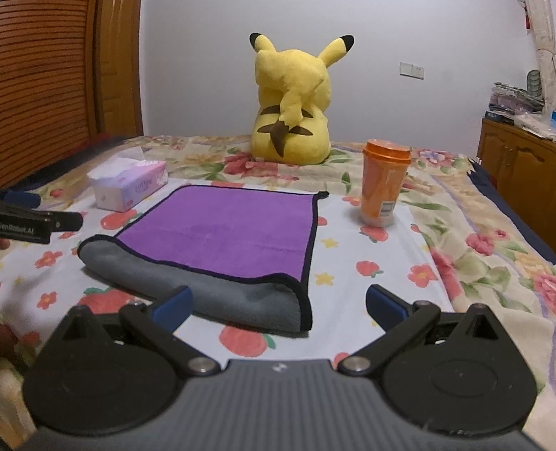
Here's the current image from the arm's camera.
The yellow plush toy located at (x=292, y=99) farther than the orange lidded cup located at (x=384, y=182) by in inches?

10.1 inches.

What's farther from the viewpoint: the flowered bedspread located at (x=238, y=165) or the tissue box located at (x=128, y=186)?

The flowered bedspread.

Check whether the distance from the camera to point (x=329, y=346) is below 20 inches.

Yes.

